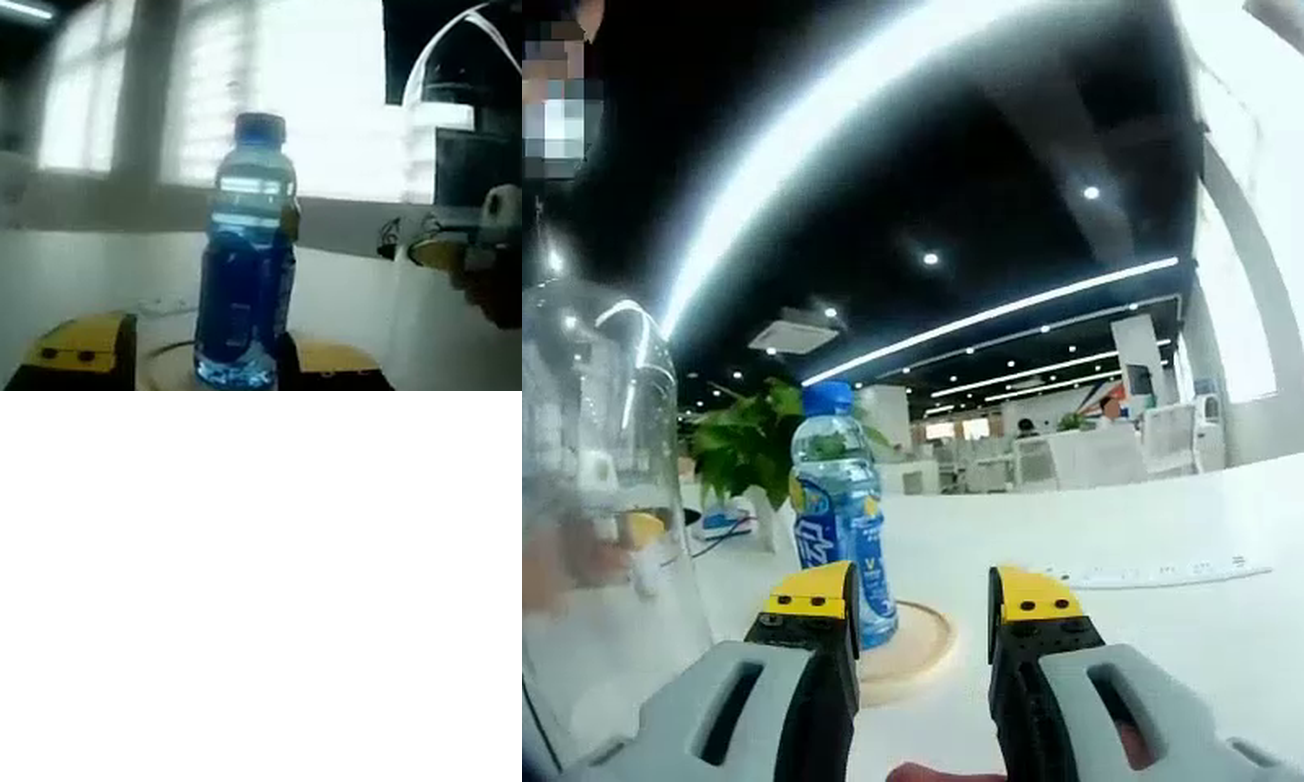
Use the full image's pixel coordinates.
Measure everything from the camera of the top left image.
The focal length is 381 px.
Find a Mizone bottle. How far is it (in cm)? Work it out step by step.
Position in the image: (247, 255)
Endpoints: (205, 248), (293, 255)
Span in pixels = √((293 − 205)² + (255 − 248)²) = 88 px
Real span ≈ 6.3 cm
Distance from the camera = focal length × real span ÷ span in pixels = 381 × 6.3 ÷ 88 = 27.3 cm
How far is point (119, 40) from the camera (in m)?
3.103
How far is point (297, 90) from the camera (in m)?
1.821
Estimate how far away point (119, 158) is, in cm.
276.9
